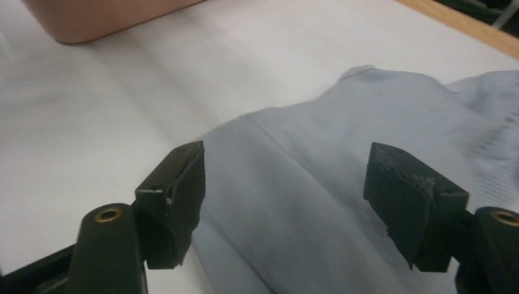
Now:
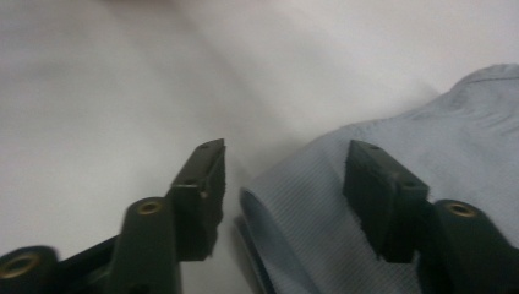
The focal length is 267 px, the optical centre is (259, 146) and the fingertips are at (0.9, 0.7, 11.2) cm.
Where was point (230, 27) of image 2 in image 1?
[183, 58]
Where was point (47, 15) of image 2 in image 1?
[48, 62]
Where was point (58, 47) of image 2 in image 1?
[56, 83]
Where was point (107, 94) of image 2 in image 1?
[91, 113]
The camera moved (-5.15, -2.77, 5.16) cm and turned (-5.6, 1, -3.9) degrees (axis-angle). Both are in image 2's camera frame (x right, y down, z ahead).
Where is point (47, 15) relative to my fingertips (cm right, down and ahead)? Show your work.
Match in image 1: (48, 62)
Lens distortion: small
Without the rotation = (48, 62) rotated by (5.6, -1, 3.9) degrees = (39, 15)
Disparity in x = 39 − 47 = -8 px, too small to triangulate
Depth by eye ≈ 17.1 cm
Right of the camera ≈ -13.7 cm
Down from the camera ≈ -8.5 cm
Offset = (right, down, depth) − fingertips = (-13.7, -8.5, 17.1) − (0.9, 0.7, 11.2) = (-14.6, -9.2, 5.9) cm
Would closing now pinch that exact spot? no
